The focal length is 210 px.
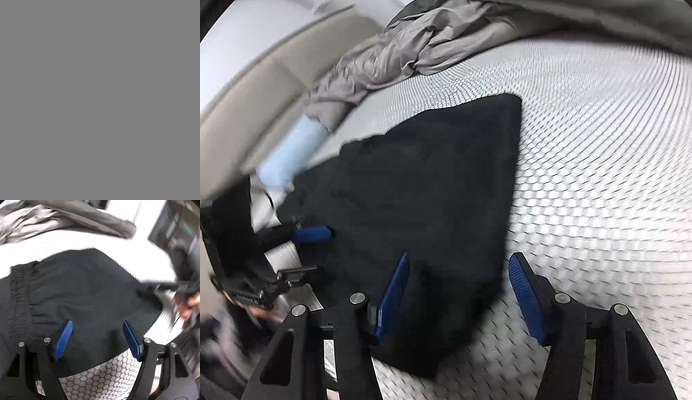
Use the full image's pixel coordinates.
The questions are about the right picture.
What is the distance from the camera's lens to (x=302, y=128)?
75.1cm

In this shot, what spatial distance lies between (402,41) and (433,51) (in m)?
0.130

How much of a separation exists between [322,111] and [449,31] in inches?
24.52

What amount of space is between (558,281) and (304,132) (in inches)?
39.18

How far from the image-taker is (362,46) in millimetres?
762

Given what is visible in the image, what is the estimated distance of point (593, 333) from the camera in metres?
0.051

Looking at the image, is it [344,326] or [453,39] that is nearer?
[344,326]

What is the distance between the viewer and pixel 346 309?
6.7 centimetres

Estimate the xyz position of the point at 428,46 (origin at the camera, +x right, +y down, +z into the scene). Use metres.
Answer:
(-0.059, -0.467, 0.519)

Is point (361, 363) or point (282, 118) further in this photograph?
point (282, 118)

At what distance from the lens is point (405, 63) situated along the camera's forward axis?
1.999 feet

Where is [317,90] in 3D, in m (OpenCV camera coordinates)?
(-0.632, -0.527, 0.788)

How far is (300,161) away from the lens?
720 millimetres

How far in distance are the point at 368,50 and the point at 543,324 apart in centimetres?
103.5

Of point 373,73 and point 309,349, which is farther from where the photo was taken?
point 373,73

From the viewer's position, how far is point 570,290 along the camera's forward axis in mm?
100

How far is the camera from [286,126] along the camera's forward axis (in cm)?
95.6
